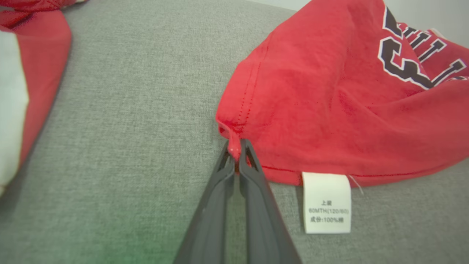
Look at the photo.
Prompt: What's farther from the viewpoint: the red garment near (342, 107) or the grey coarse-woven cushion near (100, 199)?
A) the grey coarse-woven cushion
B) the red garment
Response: B)

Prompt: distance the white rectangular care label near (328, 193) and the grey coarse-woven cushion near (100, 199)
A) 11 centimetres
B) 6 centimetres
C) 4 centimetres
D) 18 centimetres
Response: A)

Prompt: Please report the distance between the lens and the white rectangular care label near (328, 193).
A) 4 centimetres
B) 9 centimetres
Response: B)

